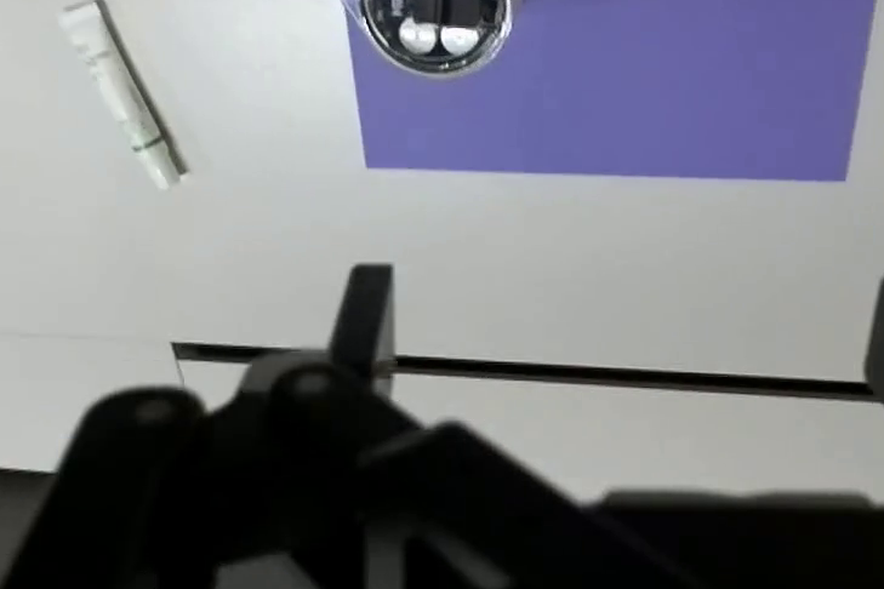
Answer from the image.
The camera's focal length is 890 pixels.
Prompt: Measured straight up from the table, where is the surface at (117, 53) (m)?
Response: 0.000

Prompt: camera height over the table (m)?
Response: 0.558

